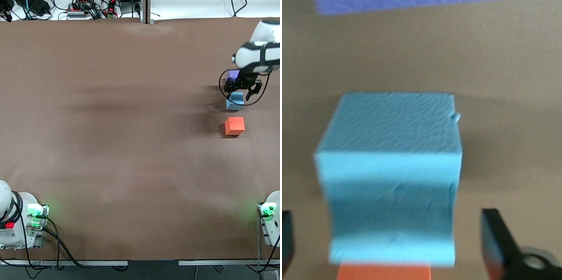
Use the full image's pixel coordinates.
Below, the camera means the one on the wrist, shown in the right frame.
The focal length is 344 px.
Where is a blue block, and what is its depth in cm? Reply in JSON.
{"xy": [390, 174], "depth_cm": 14.6}
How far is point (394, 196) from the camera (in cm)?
15.0
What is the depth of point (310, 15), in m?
0.177
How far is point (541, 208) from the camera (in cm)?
22.4
